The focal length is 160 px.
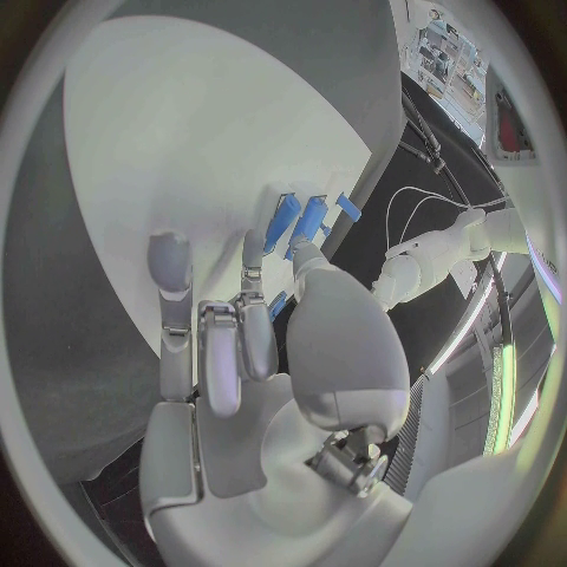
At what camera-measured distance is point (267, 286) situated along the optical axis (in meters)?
0.263

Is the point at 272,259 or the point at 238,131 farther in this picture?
the point at 272,259

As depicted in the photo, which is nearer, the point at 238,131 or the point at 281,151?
the point at 238,131

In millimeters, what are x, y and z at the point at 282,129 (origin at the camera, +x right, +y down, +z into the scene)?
(3, -80, 85)

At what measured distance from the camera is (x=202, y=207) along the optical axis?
0.080 metres

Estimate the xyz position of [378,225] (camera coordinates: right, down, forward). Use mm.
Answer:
(484, -222, 652)

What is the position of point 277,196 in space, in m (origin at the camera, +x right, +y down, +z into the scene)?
(0.000, -0.052, 0.113)

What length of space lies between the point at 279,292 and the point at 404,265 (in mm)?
287

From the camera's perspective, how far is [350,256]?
2.628ft

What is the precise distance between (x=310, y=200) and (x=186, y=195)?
105mm

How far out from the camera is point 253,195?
0.106m

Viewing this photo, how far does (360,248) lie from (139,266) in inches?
33.83

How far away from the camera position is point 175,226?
2.89 inches

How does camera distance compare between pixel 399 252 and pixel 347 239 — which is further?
pixel 347 239

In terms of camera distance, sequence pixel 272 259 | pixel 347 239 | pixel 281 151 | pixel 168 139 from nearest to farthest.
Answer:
pixel 168 139
pixel 281 151
pixel 272 259
pixel 347 239

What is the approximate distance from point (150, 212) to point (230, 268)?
0.088 meters

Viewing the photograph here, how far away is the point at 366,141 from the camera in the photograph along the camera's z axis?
0.649ft

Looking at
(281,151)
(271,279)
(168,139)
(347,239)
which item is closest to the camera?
(168,139)

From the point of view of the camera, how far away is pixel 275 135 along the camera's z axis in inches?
3.33

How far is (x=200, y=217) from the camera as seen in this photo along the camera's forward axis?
0.084 m

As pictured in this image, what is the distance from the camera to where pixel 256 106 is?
0.063 m

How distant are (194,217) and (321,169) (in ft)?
0.455

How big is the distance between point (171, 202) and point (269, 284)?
8.09 inches
